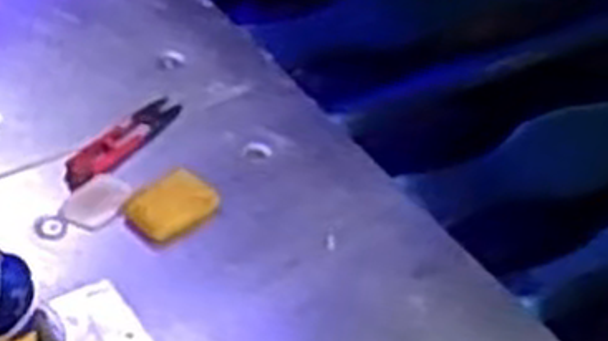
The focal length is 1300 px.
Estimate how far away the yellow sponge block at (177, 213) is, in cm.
74.8
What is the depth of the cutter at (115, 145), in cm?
80.1
